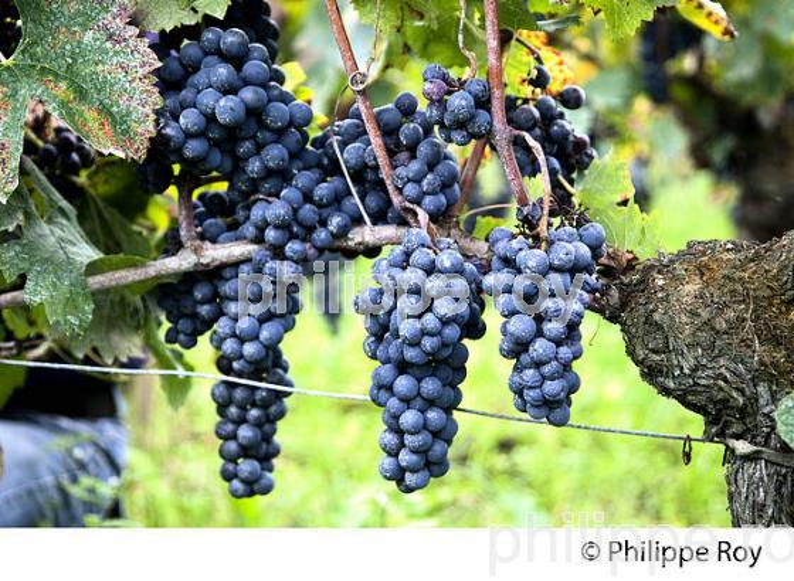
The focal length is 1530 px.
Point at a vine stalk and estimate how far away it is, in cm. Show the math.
Pixel: (470, 176)
Opposite edges: (455, 216), (482, 139)
Span in pixels = sqrt((482 - 455)^2 + (216 - 139)^2) = 82 px
True span ≈ 5.4 cm
Depth = focal length * true span / span in pixels = 1530 * 5.4 / 82 = 100.8 cm
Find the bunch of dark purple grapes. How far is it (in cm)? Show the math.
Pixel: (418, 353)
Opposite edges: (413, 489), (424, 234)
Span in pixels = sqrt((424 - 413)^2 + (489 - 234)^2) = 255 px
True span ≈ 15.5 cm
Depth = focal length * true span / span in pixels = 1530 * 15.5 / 255 = 93.0 cm
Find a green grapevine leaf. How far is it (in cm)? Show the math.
Pixel: (617, 214)
Opposite edges: (590, 166), (648, 257)
Span in pixels = sqrt((648 - 590)^2 + (257 - 166)^2) = 108 px
True span ≈ 7.3 cm
Depth = focal length * true span / span in pixels = 1530 * 7.3 / 108 = 103.4 cm
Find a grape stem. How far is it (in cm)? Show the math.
Pixel: (546, 184)
Opposite edges: (530, 135), (545, 244)
Span in pixels = sqrt((545 - 530)^2 + (244 - 135)^2) = 110 px
True span ≈ 6.7 cm
Depth = focal length * true span / span in pixels = 1530 * 6.7 / 110 = 93.2 cm
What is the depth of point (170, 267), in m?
1.03
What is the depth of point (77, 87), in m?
0.96
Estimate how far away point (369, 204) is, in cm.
100.9
